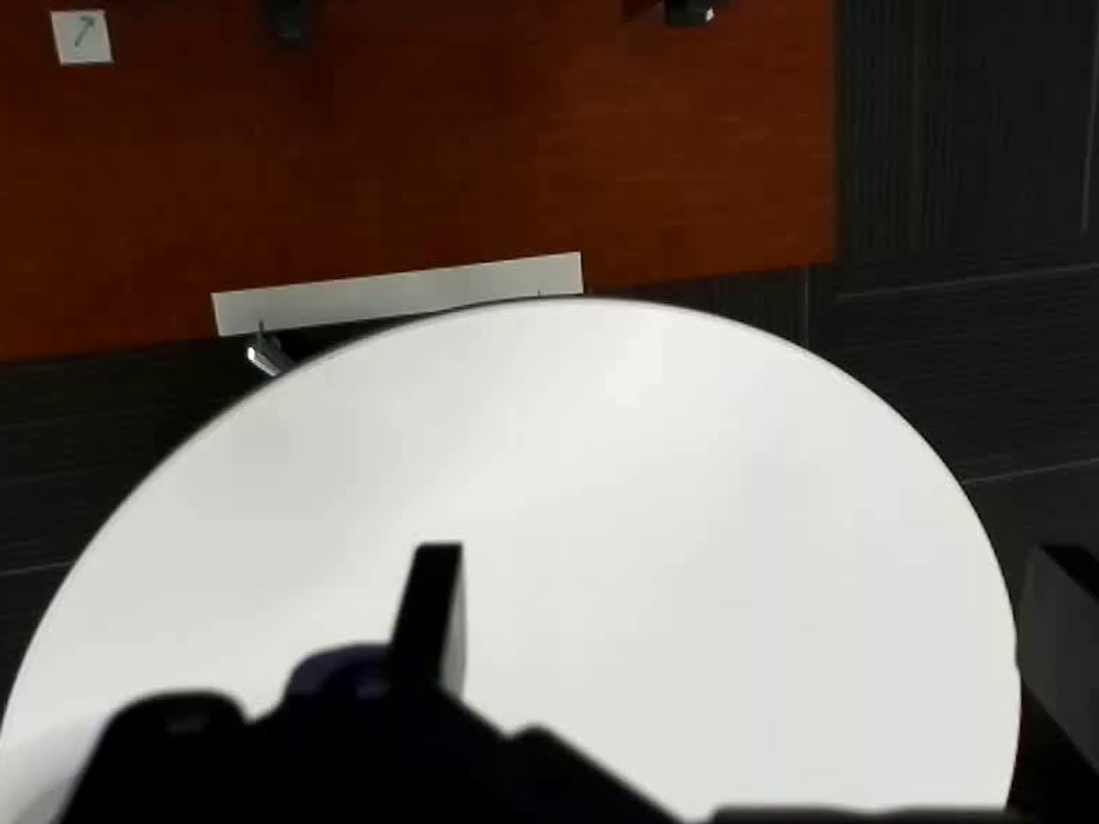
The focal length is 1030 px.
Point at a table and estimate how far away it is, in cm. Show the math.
Location: (652, 450)
Opposite edges: (17, 671), (977, 517)
Apparent span = sqrt((977 - 17)^2 + (671 - 517)^2) = 972 px
Real span ≈ 52.6 cm
Depth = focal length * real span / apparent span = 1030 * 52.6 / 972 = 55.7 cm
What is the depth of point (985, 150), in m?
1.27
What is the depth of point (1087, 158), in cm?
129.9
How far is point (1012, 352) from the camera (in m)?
1.36
